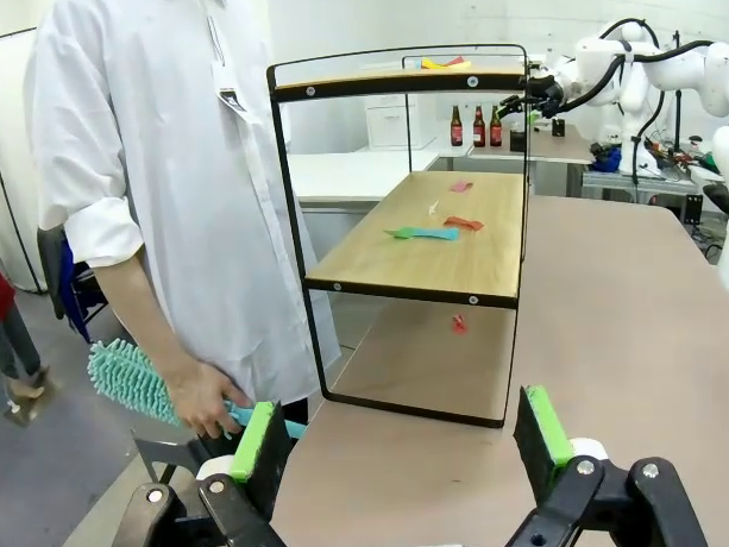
> How much more distant than the surface at column 501, row 199 is the surface at column 666, row 220 in centimetres?
30.2
> From the camera, how far is the surface at column 716, row 291 in centimetres?
56.6
> camera to the surface at column 351, row 324 longer than camera to the surface at column 497, row 31?
no
> Tell me the distance from the camera to the surface at column 503, row 498. Use centimetres.
34.0
